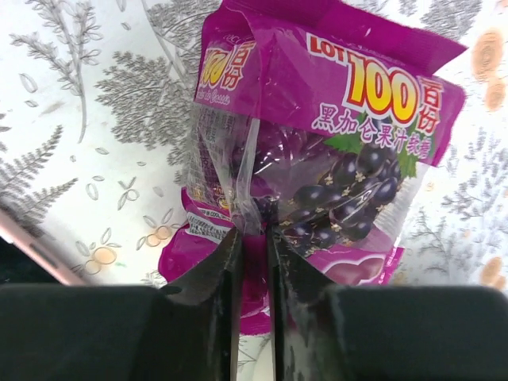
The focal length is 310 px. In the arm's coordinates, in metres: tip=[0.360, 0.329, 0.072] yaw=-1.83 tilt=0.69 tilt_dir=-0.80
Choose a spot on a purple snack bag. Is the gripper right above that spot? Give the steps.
Purple snack bag: pixel (325, 115)
Going straight down, the gripper lands at: (217, 198)
Gap right in the picture ~ 0.022 m
Gap up in the picture ~ 0.055 m
Picture right, in the arm's axes = (cos(yaw), sin(yaw)) = (cos(-1.83), sin(-1.83)) = (-0.256, -0.967)
Picture up, in the arm's axes = (-sin(yaw), cos(yaw)) = (0.967, -0.256)
Move = gap right * picture right + gap up * picture up = 0.022 * (-0.256, -0.967) + 0.055 * (0.967, -0.256) = (0.048, -0.035) m
Target = tip + move = (0.360, 0.329) + (0.048, -0.035) = (0.408, 0.294) m
Length of the move = sqrt(0.048**2 + (-0.035)**2) = 0.059 m
Lined up (within 0.02 m)? 0.059 >= 0.02, so no
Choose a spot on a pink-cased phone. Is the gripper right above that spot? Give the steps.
Pink-cased phone: pixel (13, 233)
Going straight down, the gripper lands at: (217, 198)
Gap right in the picture ~ -0.109 m
Gap up in the picture ~ -0.001 m
Picture right, in the arm's axes = (cos(yaw), sin(yaw)) = (cos(-1.83), sin(-1.83)) = (-0.256, -0.967)
Picture up, in the arm's axes = (-sin(yaw), cos(yaw)) = (0.967, -0.256)
Move = gap right * picture right + gap up * picture up = -0.109 * (-0.256, -0.967) + (-0.001) * (0.967, -0.256) = (0.027, 0.106) m
Target = tip + move = (0.360, 0.329) + (0.027, 0.106) = (0.387, 0.435) m
Length of the move = sqrt(0.027**2 + 0.106**2) = 0.109 m
Lined up (within 0.02 m)? 0.109 >= 0.02, so no
